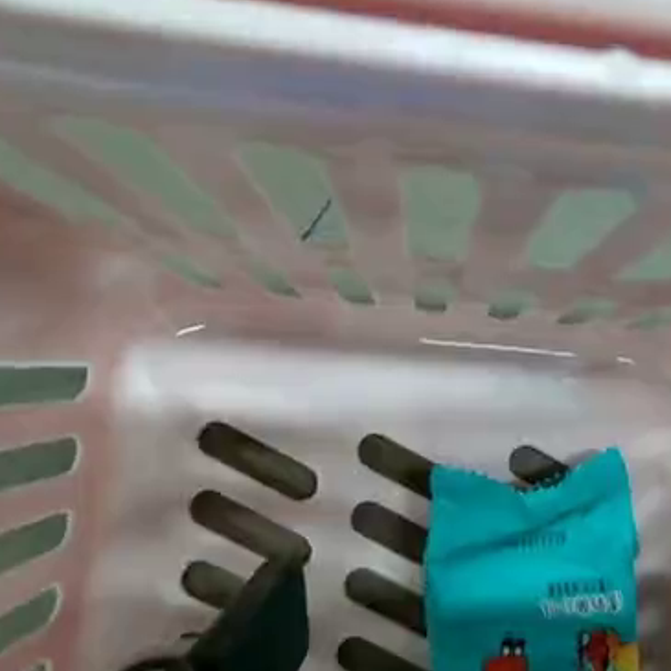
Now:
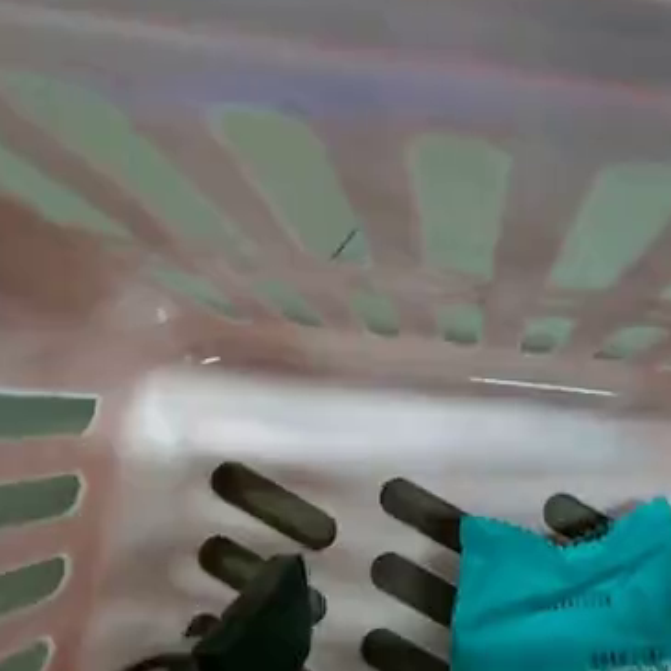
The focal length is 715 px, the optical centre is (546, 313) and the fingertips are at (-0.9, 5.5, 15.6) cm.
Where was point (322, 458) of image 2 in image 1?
[303, 416]
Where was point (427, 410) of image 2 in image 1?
[400, 370]
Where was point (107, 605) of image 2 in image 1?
[109, 554]
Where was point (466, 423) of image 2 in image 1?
[437, 381]
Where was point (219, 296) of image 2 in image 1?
[201, 272]
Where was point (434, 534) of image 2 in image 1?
[409, 484]
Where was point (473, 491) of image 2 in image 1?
[443, 442]
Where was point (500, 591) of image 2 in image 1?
[468, 532]
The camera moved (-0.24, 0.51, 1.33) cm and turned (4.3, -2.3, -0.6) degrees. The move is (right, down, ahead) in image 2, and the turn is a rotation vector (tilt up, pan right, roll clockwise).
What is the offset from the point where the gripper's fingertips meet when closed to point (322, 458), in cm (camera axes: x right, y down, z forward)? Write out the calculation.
Match in image 1: (303, 416)
Lens distortion: small
Corrected for the turn = (303, 416) rotated by (-4.3, 2.3, 0.6) degrees = (330, 467)
Disparity in y = 467 − 458 = 9 px, too small to triangulate
Depth by eye ≈ 17.8 cm
Right of the camera = (x − centre x) × depth / focal length = (322 − 546) × 17.8 / 715 = -5.6 cm
Down from the camera = (y − centre y) × depth / focal length = (458 − 313) × 17.8 / 715 = 3.6 cm
Offset = (right, down, depth) − fingertips = (-5.6, 3.6, 17.8) − (-0.9, 5.5, 15.6) = (-4.7, -1.9, 2.2) cm
Is that point where the fingertips would close? no
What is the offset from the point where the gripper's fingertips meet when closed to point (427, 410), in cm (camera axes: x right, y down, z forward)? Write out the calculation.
Match in image 1: (400, 370)
Lens distortion: small
Corrected for the turn = (400, 370) rotated by (-4.3, 2.3, 0.6) degrees = (428, 422)
Disparity in y = 422 − 410 = 12 px
Pixels from centre = 422 − 313 = 109 px
Depth = (focal length × move down − pixels from centre × move ahead) / disparity = (715 × 0.51 − 109 × 1.33) / 12 = (364.65 − 144.97) / 12 = 219.68 / 12 = 18.3 cm
Right of the camera = (x − centre x) × depth / focal length = (427 − 546) × 18.3 / 715 = -3.0 cm
Down from the camera = (y − centre y) × depth / focal length = (410 − 313) × 18.3 / 715 = 2.5 cm
Offset = (right, down, depth) − fingertips = (-3.0, 2.5, 18.3) − (-0.9, 5.5, 15.6) = (-2.1, -3.0, 2.7) cm
Is that point where the fingertips would close? no
